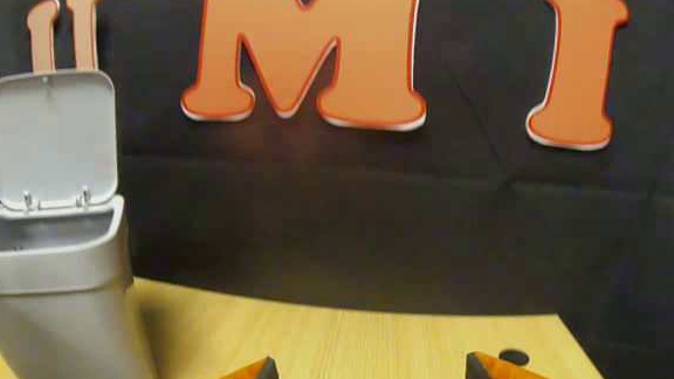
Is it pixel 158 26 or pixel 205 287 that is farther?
pixel 205 287

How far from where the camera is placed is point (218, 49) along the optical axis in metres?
0.521

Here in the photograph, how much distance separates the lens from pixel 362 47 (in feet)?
1.670

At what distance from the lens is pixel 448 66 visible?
0.509 meters

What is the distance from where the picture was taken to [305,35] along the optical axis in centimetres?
51.0

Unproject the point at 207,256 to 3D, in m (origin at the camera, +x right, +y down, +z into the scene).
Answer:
(-0.238, 0.138, 0.656)

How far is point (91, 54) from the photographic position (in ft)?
1.617

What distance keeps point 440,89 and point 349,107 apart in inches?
5.39

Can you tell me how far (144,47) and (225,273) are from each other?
47.2cm

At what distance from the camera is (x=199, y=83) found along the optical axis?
0.542 meters

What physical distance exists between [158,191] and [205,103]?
191mm

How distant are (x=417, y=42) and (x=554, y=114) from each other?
0.801 feet

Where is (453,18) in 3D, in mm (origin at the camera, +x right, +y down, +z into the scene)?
(165, -284, 481)

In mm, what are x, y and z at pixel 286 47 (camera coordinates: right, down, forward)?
(-76, -236, 518)

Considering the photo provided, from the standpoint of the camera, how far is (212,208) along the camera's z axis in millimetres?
623

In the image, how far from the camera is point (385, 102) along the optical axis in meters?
0.534

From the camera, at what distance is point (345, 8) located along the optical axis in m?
0.490

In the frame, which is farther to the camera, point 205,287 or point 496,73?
point 205,287

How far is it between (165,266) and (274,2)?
1.808 feet

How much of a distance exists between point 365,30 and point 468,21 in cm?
15.2
